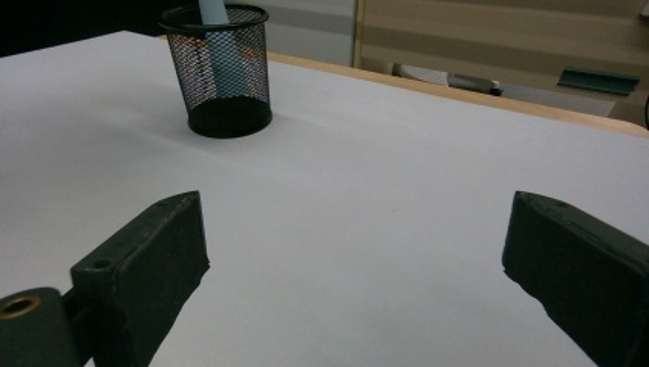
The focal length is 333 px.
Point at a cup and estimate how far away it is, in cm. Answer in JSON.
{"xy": [222, 78], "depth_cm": 27.8}
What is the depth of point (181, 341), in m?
0.156
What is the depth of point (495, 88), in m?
1.885
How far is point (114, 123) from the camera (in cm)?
32.6
